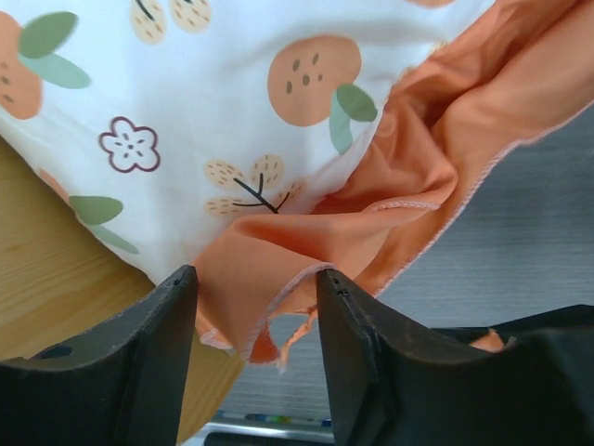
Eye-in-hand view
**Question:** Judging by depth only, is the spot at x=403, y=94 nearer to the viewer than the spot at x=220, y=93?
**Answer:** no

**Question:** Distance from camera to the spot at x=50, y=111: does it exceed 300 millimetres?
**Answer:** no

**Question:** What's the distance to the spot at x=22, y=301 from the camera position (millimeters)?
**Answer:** 166 millimetres

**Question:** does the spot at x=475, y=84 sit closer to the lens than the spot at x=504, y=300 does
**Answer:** yes

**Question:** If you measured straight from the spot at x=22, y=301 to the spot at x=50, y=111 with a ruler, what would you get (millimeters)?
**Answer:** 84 millimetres

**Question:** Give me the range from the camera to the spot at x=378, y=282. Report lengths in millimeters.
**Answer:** 182 millimetres

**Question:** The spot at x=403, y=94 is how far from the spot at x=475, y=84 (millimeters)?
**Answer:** 32 millimetres

